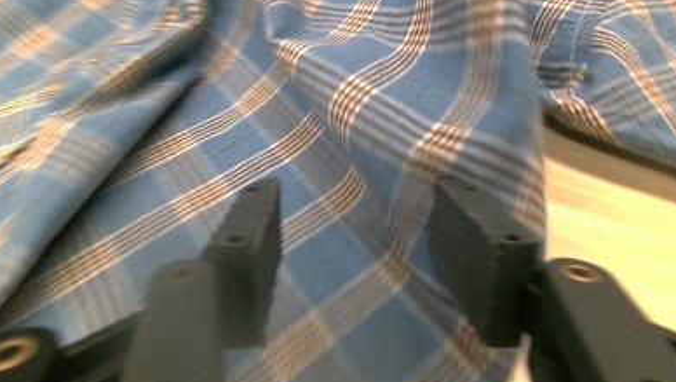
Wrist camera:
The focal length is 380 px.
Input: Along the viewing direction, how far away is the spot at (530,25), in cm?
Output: 18.4 centimeters
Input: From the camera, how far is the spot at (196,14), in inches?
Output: 8.0 inches
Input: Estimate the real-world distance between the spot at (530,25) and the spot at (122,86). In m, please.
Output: 0.201 meters
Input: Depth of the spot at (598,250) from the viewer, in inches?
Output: 5.4 inches
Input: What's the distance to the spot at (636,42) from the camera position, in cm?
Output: 16.6 centimeters
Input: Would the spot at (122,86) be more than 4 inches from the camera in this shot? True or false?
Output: True
